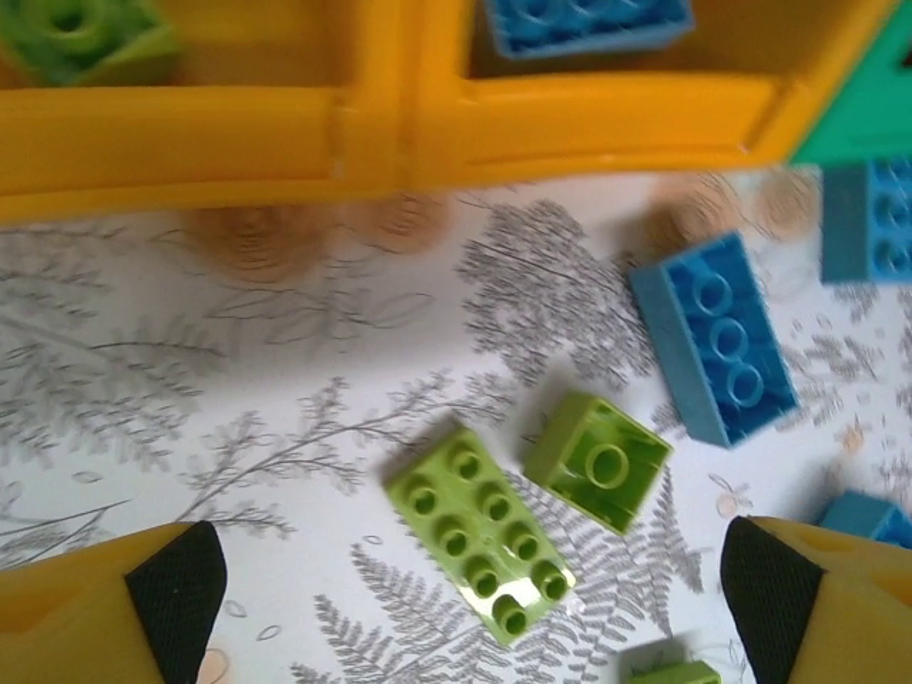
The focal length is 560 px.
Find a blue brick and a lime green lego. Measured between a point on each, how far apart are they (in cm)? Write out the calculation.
Blue brick: pixel (698, 298), depth ≈ 17.3 cm
Lime green lego: pixel (453, 498), depth ≈ 16.5 cm
Offset across the image ≈ 9.7 cm
Depth offset = 17.3 - 16.5 = 0.8 cm
Total distance = sqrt(offset across the image^2 + depth offset^2) = sqrt(9.7^2 + 0.8^2) = 9.7 cm
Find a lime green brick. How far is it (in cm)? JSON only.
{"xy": [54, 42], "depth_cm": 12.4}
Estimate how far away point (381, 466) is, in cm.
16.9
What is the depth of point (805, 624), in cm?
7.3
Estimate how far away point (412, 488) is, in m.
0.16
